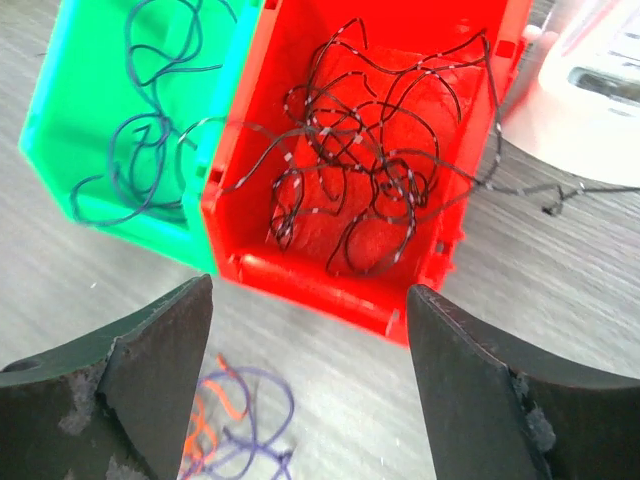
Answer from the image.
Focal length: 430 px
remaining end effector advance to the red bin at (319, 280) ... 5.1 centimeters
tool tip to the green bin at (84, 100) along axis ... 15.3 centimeters
side shift to align with the green bin at (84, 100) ... left 14.0 centimeters
